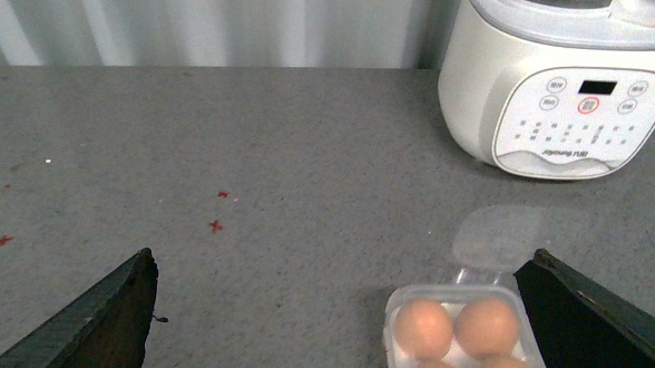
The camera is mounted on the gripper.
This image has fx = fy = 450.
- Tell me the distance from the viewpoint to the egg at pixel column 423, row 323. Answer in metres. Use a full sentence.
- In this image, the depth of the egg at pixel column 423, row 323 is roughly 0.309 m.
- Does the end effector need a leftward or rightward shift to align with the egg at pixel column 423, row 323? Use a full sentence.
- With the gripper as reference, the egg at pixel column 423, row 323 sits to the right.
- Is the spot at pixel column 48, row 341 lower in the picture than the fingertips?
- Yes.
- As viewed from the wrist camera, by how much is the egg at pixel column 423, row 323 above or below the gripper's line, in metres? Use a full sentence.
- Seen from the wrist camera, the egg at pixel column 423, row 323 sits off the gripper axis vertically, at 0.177 m down.
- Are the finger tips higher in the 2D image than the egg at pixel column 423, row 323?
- Yes.
